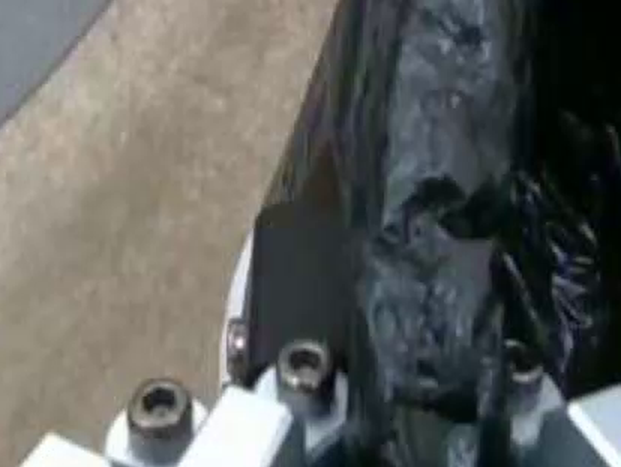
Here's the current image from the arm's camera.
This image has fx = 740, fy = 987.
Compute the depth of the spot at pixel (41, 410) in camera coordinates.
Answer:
around 46.2 cm
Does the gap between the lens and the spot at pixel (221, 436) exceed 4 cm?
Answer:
yes
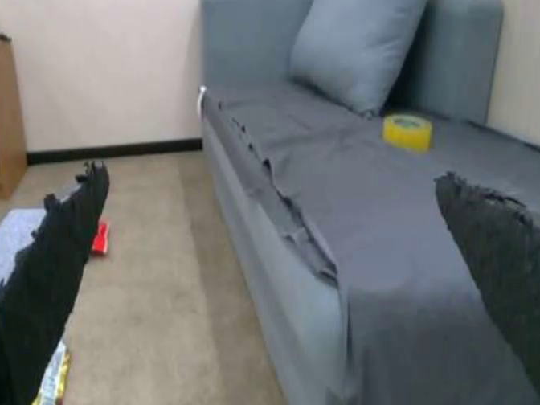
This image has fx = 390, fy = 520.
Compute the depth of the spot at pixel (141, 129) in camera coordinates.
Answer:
around 186.4 cm
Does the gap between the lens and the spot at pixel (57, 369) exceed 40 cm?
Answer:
yes
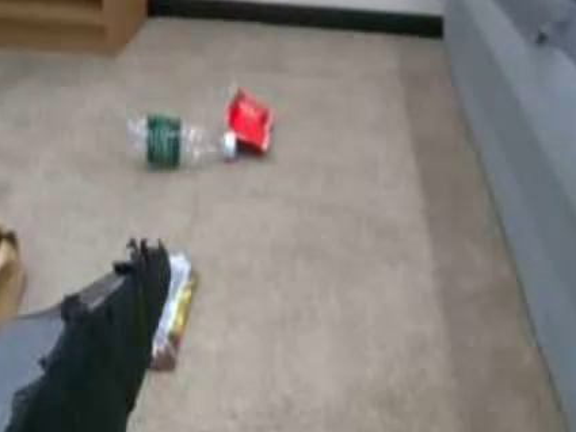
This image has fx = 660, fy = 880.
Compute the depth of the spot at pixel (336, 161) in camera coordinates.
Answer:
around 122.3 cm
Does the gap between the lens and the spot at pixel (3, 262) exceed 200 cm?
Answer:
no
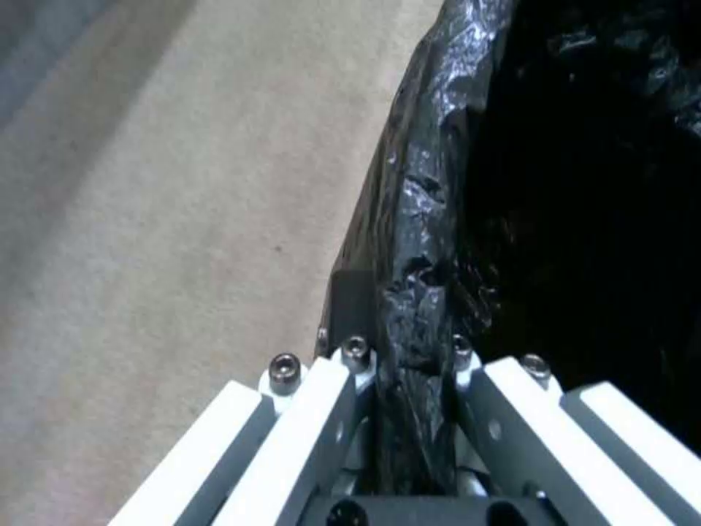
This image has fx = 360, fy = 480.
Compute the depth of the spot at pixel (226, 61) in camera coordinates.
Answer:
around 56.9 cm
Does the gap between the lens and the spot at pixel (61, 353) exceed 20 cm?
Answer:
yes
